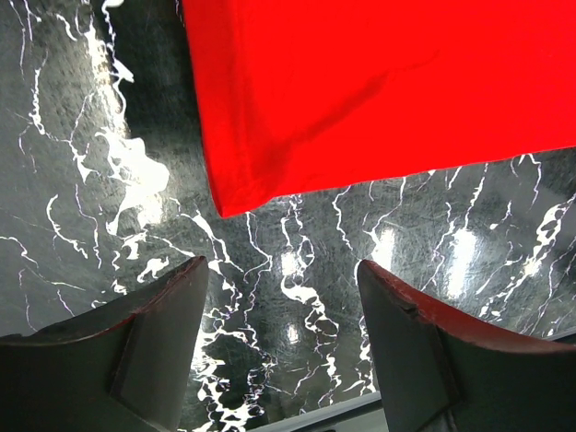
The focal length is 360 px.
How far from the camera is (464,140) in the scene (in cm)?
21.9

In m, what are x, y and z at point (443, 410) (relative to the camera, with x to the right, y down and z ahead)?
(0.031, 0.038, 0.070)

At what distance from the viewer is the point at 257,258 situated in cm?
23.0

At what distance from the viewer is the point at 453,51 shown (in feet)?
0.610

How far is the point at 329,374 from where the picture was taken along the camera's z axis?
13.00 inches

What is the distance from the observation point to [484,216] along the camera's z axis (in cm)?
26.8

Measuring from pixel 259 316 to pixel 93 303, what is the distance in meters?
0.109

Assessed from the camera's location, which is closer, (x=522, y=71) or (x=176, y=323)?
(x=176, y=323)

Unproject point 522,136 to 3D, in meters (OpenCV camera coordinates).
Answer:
(0.151, -0.051, 0.230)

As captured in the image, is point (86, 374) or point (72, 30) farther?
point (72, 30)

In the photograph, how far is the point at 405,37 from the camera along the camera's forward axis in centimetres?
17.5

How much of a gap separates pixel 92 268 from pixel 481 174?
252 mm

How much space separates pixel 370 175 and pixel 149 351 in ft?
0.530

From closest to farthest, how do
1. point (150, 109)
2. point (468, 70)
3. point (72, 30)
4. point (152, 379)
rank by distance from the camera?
point (152, 379)
point (72, 30)
point (150, 109)
point (468, 70)

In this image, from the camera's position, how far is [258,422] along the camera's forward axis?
1.129 ft

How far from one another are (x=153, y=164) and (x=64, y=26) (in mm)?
65

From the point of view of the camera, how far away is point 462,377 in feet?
0.206

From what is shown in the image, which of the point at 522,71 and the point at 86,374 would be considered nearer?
the point at 86,374

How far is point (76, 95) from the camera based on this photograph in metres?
0.152

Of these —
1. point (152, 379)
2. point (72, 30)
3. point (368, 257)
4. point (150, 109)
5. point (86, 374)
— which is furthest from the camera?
point (368, 257)

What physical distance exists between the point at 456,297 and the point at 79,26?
0.327m

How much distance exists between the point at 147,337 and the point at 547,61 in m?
0.248

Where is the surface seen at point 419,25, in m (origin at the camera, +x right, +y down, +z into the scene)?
(0.064, -0.093, 0.174)
